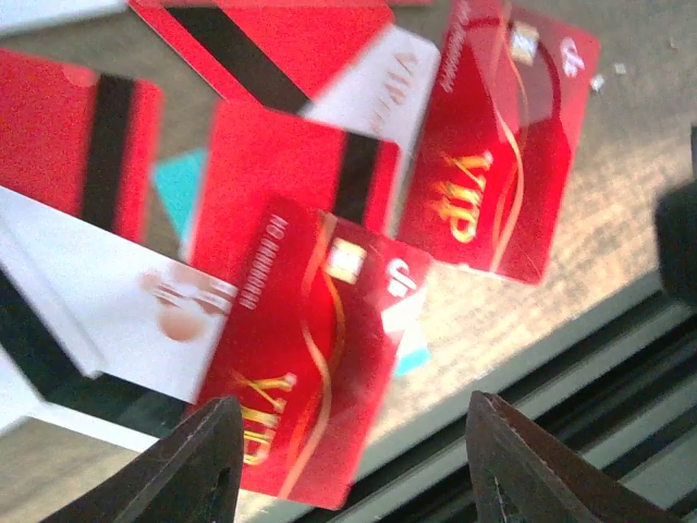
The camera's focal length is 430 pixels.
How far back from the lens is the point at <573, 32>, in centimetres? 13.9
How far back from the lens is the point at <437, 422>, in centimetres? 15.2
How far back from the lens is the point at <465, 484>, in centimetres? 15.6
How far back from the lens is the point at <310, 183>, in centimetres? 12.4
